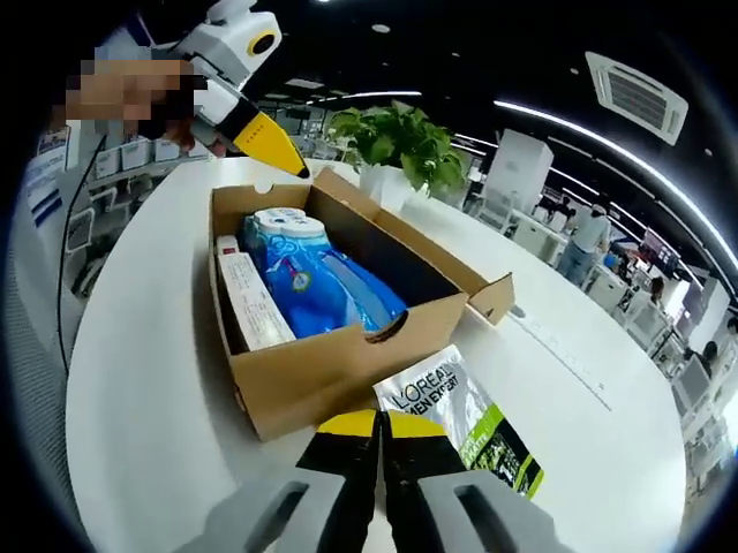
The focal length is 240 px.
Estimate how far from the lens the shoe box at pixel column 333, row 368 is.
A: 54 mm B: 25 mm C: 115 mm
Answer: C
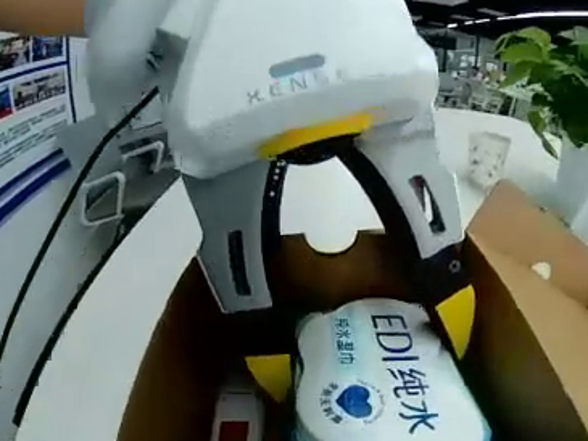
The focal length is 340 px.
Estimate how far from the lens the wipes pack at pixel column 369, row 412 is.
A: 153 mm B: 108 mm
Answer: B
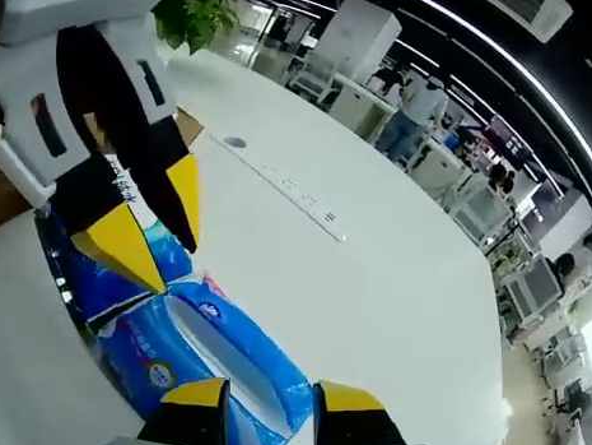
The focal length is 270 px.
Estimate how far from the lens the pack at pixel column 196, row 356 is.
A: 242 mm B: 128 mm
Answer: B
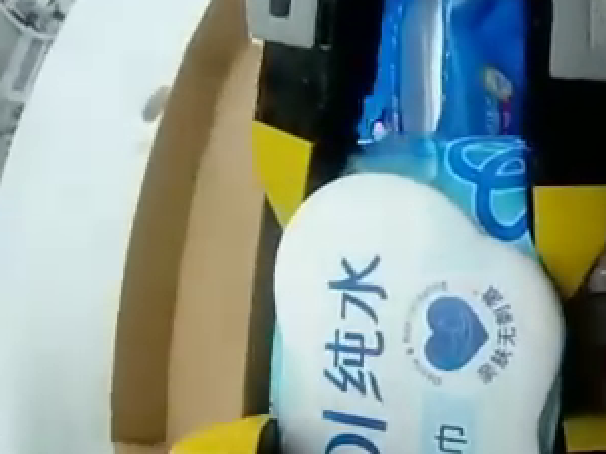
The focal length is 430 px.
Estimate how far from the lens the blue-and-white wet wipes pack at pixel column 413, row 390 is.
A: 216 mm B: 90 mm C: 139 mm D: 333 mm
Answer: B
